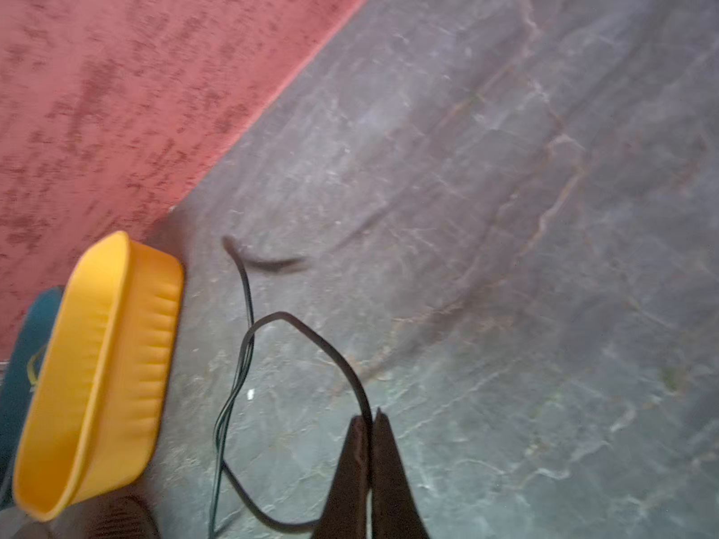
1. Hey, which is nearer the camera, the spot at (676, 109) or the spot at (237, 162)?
The closer one is the spot at (676, 109).
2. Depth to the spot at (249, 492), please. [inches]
Roughly 9 inches.
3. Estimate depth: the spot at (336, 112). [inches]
Somewhere near 11 inches.
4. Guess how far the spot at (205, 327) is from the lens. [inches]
About 12 inches.
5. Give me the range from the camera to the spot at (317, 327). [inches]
Depth: 9 inches.
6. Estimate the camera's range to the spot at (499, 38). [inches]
It's roughly 8 inches from the lens.
